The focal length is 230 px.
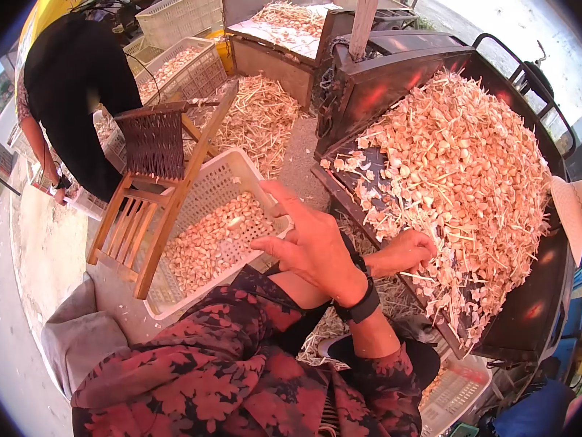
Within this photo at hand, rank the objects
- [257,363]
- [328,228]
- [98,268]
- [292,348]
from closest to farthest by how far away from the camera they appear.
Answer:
[257,363] → [328,228] → [292,348] → [98,268]

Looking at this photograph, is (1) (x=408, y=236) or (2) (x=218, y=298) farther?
(1) (x=408, y=236)

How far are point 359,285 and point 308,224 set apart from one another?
0.295ft

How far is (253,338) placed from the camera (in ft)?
0.774

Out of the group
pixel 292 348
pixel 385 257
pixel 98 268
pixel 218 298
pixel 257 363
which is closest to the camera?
pixel 257 363

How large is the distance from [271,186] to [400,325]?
0.654m

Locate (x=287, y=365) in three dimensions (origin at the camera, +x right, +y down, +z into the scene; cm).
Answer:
(-0.5, 17.9, 23.2)

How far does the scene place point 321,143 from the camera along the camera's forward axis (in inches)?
17.53

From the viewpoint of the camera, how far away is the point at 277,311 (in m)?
0.302

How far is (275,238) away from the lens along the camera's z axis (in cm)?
25.1

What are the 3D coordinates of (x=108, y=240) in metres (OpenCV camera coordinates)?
(-0.563, 0.065, 0.519)

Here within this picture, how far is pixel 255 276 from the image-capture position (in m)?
0.322

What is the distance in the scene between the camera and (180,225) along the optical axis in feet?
2.506

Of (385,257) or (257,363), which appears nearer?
(257,363)

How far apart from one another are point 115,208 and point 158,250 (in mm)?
250

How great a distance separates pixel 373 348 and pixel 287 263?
0.163m

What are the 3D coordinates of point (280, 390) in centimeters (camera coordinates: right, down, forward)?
(-1.1, 16.3, 16.8)

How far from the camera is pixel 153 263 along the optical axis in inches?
19.20

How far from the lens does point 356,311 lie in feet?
0.739

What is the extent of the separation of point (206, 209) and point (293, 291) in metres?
0.587

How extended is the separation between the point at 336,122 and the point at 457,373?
3.366ft

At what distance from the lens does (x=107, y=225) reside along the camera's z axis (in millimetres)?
531
